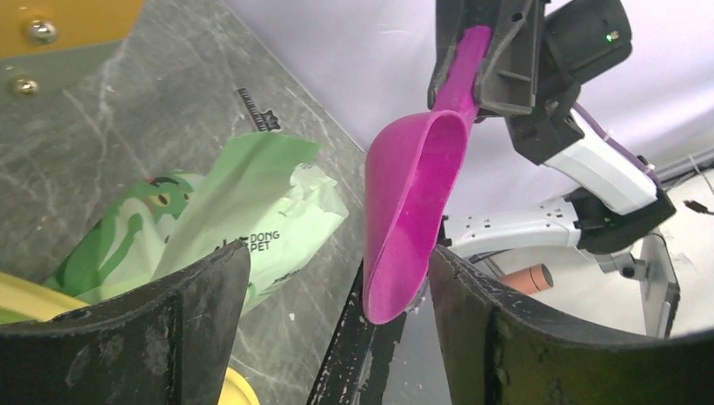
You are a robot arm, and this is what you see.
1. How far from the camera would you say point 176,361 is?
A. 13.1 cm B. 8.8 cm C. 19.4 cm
B.
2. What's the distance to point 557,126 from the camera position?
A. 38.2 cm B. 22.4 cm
A.
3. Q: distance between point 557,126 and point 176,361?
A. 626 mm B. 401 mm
B.
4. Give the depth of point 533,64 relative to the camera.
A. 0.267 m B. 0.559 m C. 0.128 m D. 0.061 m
A.
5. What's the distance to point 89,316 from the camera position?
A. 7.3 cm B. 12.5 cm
A.
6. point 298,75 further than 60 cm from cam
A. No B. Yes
B.
